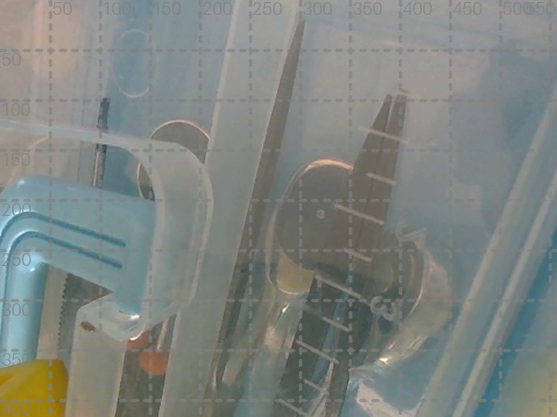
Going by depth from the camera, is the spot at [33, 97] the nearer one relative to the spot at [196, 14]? nope
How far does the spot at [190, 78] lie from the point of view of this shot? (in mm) about 223 mm
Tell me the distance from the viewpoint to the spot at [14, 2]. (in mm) about 283 mm
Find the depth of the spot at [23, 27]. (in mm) about 282 mm
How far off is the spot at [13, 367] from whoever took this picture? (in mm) about 87 mm
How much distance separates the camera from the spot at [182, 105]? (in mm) about 227 mm
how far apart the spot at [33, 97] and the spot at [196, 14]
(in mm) about 134 mm
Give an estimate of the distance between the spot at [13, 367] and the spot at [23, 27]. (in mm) about 261 mm
